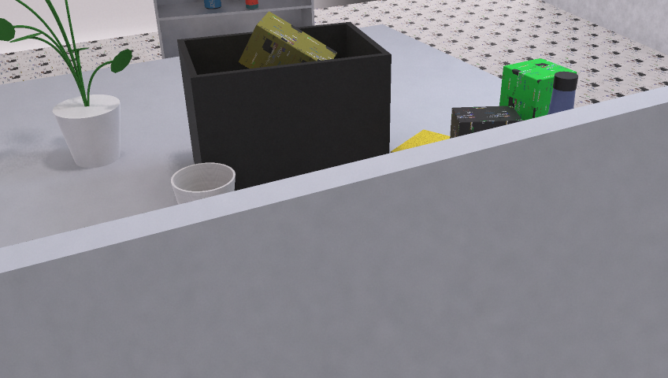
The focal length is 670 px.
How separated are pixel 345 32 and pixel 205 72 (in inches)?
9.92

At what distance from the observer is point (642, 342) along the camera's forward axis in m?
0.52

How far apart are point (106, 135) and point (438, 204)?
3.051 ft

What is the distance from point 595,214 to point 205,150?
67.3 centimetres

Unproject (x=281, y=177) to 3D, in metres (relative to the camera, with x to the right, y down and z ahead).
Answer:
(-0.082, -0.018, 1.052)

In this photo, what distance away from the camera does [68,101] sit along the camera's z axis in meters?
1.20

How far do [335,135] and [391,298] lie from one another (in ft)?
2.25

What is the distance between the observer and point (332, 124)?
103.5 cm

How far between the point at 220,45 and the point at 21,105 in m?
0.61

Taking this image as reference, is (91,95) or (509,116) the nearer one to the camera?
(509,116)

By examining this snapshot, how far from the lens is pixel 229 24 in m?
2.81

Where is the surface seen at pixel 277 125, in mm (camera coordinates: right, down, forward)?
(-85, -95, 1009)

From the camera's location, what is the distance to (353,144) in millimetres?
1062

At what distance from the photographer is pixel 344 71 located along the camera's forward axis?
1000 mm

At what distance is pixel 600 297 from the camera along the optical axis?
1.539ft

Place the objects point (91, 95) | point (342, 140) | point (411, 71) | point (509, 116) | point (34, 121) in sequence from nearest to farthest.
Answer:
point (509, 116) < point (342, 140) < point (91, 95) < point (34, 121) < point (411, 71)

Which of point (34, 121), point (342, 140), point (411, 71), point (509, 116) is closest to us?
point (509, 116)

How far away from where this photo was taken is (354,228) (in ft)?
1.12

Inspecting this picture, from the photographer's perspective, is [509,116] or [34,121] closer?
[509,116]

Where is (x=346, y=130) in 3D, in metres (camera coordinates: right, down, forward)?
(0.019, -0.092, 1.047)

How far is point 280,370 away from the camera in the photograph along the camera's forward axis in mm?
360

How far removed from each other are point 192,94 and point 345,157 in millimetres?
262
